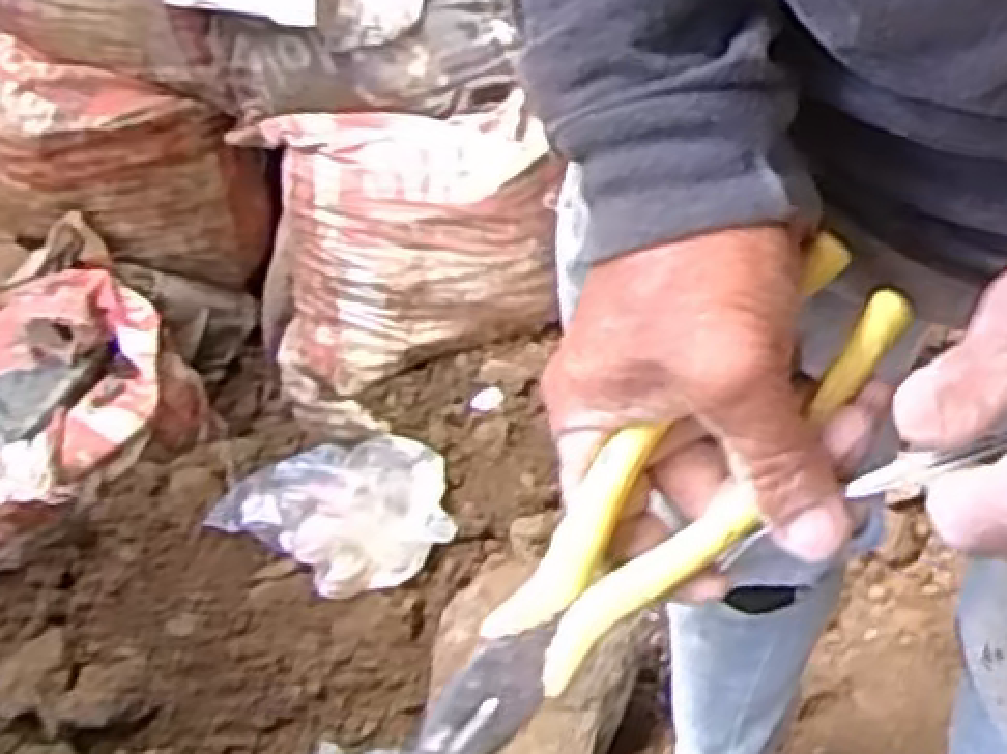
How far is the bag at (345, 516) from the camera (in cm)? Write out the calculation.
Edges: (204, 524), (447, 479)
Physical span ≈ 24.1 cm
Apparent span = √((447 - 204)² + (524 - 479)²) = 247 px
Focal length ≈ 1330 px
Depth = focal length × physical span / apparent span = 1330 × 24.1 / 247 = 129.8 cm
